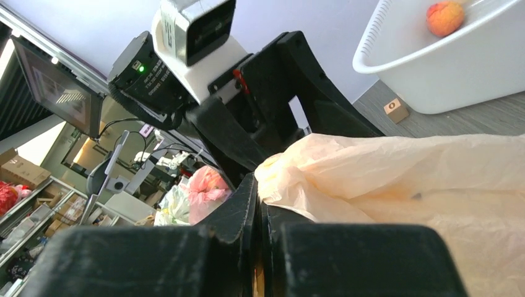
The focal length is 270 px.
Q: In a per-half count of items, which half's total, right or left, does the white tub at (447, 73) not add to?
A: Left.
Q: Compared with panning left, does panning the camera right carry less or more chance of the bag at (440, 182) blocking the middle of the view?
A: More.
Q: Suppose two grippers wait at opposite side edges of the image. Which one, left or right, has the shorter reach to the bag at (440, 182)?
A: Right.
